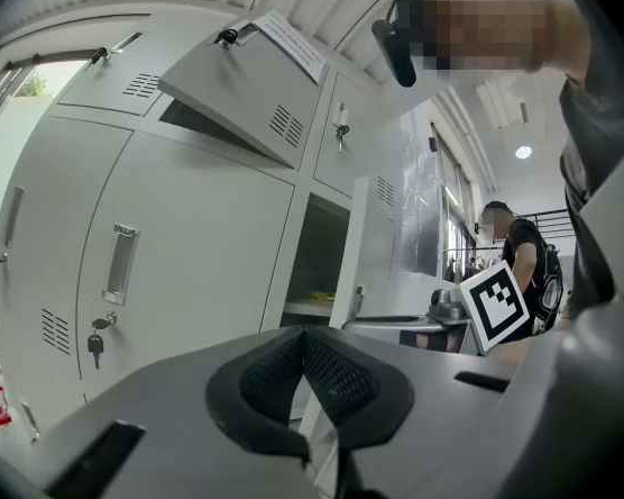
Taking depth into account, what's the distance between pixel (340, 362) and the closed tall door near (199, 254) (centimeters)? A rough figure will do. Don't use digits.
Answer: Twenty-two centimetres.
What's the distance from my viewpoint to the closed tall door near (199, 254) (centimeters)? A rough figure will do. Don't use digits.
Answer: Twenty-one centimetres.
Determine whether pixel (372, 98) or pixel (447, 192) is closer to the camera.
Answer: Pixel (372, 98).
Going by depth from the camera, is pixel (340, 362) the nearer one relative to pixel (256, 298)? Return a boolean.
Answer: True
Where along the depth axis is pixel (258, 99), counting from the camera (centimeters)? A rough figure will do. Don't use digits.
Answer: Twenty-one centimetres.
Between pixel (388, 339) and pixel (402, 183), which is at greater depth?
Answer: Pixel (402, 183).
